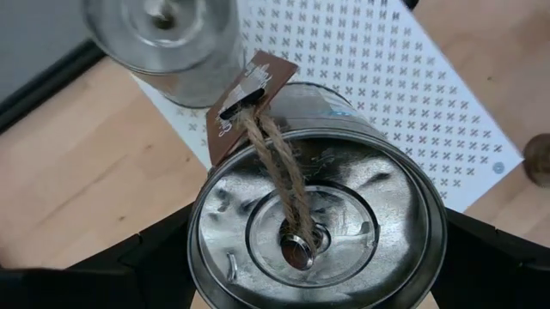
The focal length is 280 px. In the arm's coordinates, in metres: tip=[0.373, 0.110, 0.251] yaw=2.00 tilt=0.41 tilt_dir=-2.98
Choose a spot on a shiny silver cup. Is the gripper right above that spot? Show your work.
Shiny silver cup: at (318, 233)
Spot straight below the gripper: (302, 206)
Gap right in the image ≈ -0.003 m
Gap up in the image ≈ -0.003 m
Image right, in the arm's axes = (cos(yaw), sin(yaw)) = (cos(2.00), sin(2.00)) = (-0.416, 0.909)
Image up, in the arm's axes = (-sin(yaw), cos(yaw)) = (-0.909, -0.416)
Move = gap right × image right + gap up × image up = -0.003 × (-0.416, 0.909) + (-0.003) × (-0.909, -0.416) = (0.004, -0.001) m
New position = tip + move = (0.373, 0.110) + (0.004, -0.001) = (0.377, 0.109) m
Length of the move = √(0.004² + (-0.001)²) = 0.004 m
Lined up (within 0.02 m)? 0.004 < 0.02, so yes
